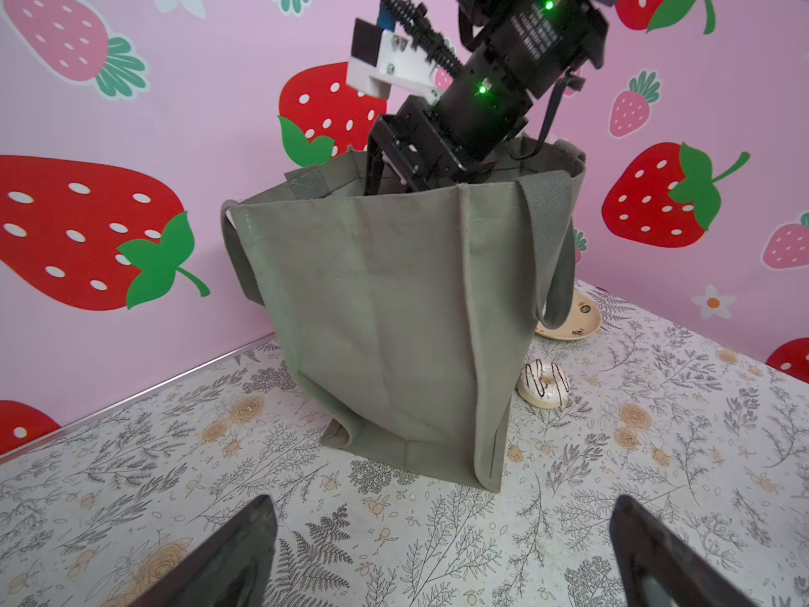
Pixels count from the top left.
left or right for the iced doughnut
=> Right.
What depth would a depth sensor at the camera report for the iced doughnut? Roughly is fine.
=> 44 centimeters.
